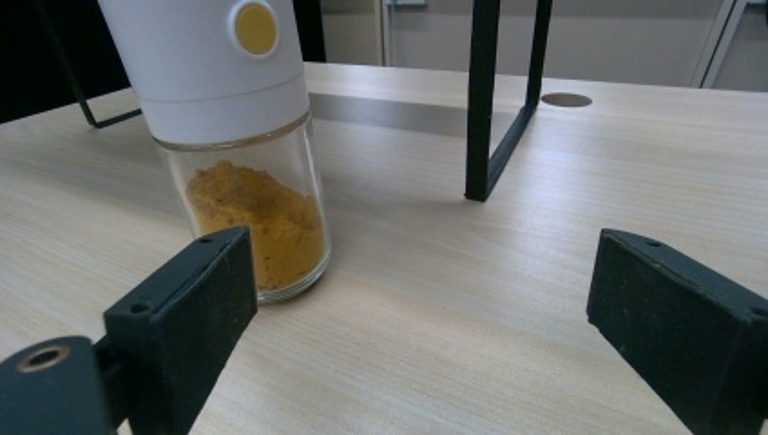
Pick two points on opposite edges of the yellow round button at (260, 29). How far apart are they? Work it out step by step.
Actual span ≈ 1.6 cm
Opposite edges: (236, 29), (276, 29)
Span in pixels = 276 − 236 = 40 px
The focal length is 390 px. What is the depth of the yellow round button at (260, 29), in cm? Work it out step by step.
Distance = focal length × actual span / span in pixels = 390 × 1.6 / 40 = 15.6 cm
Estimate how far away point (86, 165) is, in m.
0.41
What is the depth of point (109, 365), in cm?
6.0
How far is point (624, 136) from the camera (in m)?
0.39
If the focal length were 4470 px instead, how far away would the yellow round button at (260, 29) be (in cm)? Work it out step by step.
Distance = focal length × actual span / span in pixels = 4470 × 1.6 / 40 = 178.8 cm
